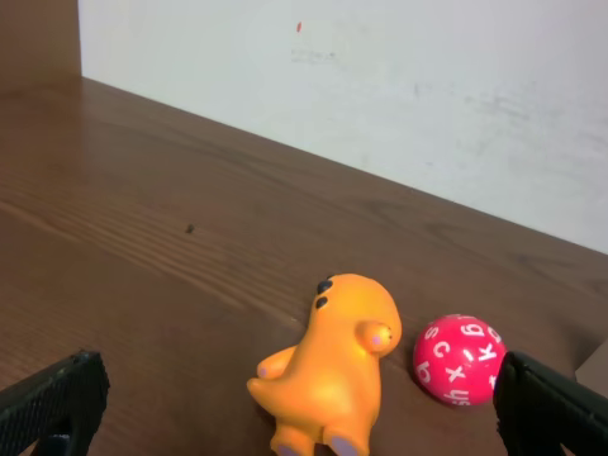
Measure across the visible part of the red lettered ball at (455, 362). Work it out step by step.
Real size ~ 6.2 cm
Edge pixels: (444, 401), (469, 316)
Apparent size = sqrt((469 - 444)**2 + (401 - 316)**2) = 89 px
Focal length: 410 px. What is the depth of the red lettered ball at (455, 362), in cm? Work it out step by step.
Distance from the camera = focal length * real size / apparent size = 410 * 6.2 / 89 = 28.6 cm
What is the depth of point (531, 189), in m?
0.558
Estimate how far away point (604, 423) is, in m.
0.063
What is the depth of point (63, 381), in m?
0.079
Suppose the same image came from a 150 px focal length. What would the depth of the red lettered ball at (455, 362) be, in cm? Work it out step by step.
Distance from the camera = focal length * real size / apparent size = 150 * 6.2 / 89 = 10.4 cm
